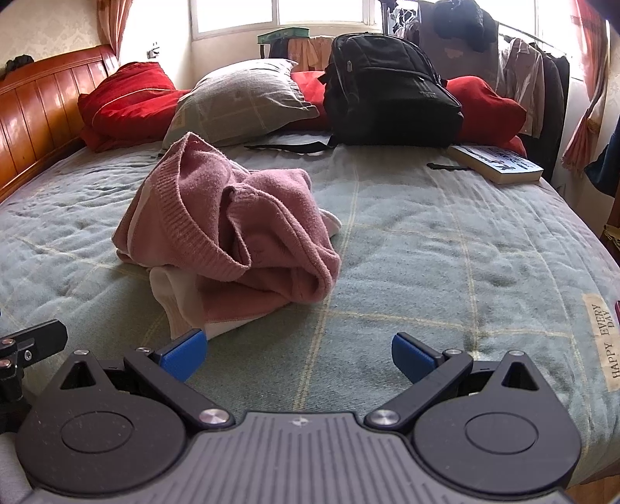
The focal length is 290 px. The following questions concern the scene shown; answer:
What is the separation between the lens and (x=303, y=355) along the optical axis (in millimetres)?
235

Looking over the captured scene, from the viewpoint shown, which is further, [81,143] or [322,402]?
[81,143]

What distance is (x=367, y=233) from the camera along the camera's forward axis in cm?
36.4

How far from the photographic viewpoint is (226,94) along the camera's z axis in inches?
27.47

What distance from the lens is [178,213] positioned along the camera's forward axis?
0.701ft

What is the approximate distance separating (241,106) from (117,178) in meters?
0.375

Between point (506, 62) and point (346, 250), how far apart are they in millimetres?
2062

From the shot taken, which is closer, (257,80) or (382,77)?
(382,77)

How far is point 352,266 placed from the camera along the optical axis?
318 mm

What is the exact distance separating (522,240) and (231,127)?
2.324 feet

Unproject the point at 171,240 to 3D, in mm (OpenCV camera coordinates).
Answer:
(-101, -20, 209)

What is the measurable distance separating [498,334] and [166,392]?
295mm

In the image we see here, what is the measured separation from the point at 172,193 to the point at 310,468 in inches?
9.12

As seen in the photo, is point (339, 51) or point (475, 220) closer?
point (475, 220)

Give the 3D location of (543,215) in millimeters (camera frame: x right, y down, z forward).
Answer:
(503, -105, 431)

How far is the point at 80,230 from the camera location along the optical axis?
41.3cm

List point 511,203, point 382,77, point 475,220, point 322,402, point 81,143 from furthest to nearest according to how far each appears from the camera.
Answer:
point 81,143 > point 382,77 > point 511,203 > point 475,220 > point 322,402

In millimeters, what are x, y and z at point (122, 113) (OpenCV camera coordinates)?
(-668, -574, 817)

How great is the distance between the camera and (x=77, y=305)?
0.908ft

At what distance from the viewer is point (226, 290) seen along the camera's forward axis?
0.267 metres

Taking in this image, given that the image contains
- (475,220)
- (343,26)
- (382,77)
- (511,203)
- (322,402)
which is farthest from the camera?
(343,26)

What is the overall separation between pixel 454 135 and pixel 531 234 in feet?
1.247

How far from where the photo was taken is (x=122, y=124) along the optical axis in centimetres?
81.2
